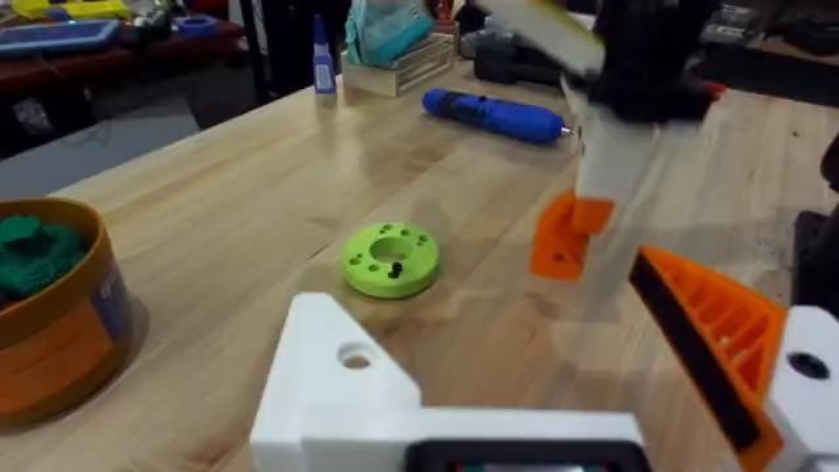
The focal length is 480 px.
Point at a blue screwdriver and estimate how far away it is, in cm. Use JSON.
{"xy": [522, 122], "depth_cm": 62.9}
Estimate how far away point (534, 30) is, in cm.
29.3
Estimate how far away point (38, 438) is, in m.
0.305
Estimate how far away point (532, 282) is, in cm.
43.0
